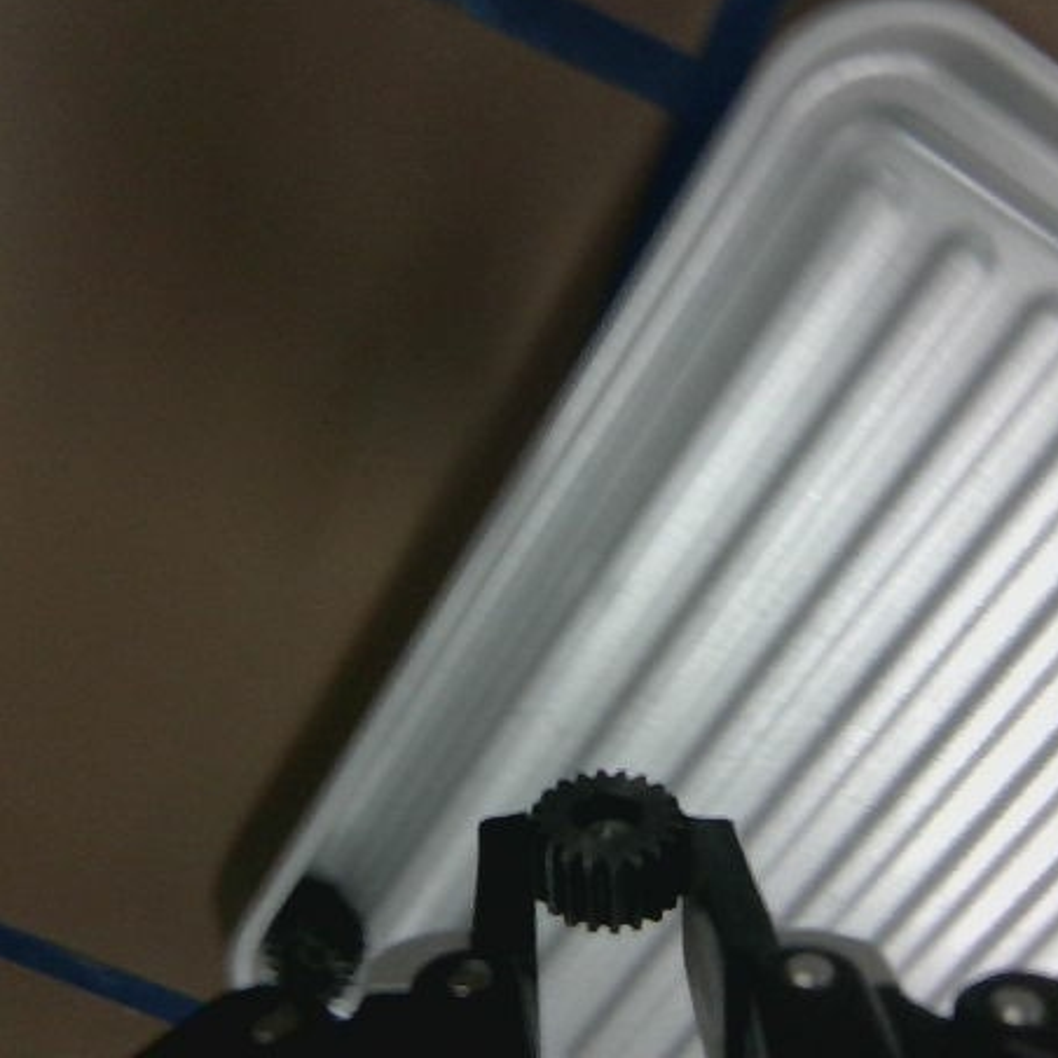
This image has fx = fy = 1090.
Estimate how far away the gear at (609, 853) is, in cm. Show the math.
True size ~ 2.1 cm
Edges: (603, 770), (616, 927)
Size in pixels = sqrt((616 - 603)**2 + (927 - 770)**2) = 158 px
Distance from the camera = focal length * true size / size in pixels = 1090 * 2.1 / 158 = 14.5 cm
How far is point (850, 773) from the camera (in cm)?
25.1
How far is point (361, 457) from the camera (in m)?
0.24
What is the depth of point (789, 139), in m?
0.21
